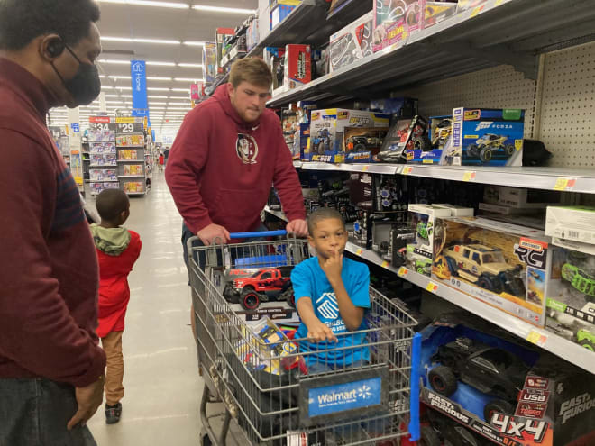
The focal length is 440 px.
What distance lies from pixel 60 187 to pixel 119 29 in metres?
13.0

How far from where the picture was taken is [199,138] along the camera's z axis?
2.39m

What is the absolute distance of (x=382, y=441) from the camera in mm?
1455

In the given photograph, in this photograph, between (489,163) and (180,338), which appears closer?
(489,163)

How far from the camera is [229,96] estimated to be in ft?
8.20

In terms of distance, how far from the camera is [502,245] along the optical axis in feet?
6.00

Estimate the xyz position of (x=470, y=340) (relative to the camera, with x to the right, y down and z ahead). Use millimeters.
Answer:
(851, 578, 2176)

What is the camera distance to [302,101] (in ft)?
13.4

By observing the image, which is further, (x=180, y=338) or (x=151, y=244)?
(x=151, y=244)

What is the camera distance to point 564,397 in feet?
5.75

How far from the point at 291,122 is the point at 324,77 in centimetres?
109

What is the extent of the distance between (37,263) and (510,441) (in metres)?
1.81

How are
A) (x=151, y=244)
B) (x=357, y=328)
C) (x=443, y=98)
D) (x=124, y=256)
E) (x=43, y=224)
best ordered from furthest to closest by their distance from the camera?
(x=151, y=244)
(x=443, y=98)
(x=124, y=256)
(x=357, y=328)
(x=43, y=224)

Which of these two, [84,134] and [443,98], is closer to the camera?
[443,98]

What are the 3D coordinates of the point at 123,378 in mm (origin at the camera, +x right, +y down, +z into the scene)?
(-1203, 1081, 3059)

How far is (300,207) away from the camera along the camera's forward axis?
8.88 feet

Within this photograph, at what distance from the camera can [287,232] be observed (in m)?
2.34

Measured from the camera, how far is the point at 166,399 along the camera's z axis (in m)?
2.79

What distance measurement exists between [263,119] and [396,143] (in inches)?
31.8

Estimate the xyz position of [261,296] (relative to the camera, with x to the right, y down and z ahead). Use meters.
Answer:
(-0.17, 0.35, 2.06)

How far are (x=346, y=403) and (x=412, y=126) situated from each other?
172cm

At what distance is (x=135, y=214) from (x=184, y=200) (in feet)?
27.9

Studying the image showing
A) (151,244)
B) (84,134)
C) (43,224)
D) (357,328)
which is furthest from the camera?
(84,134)
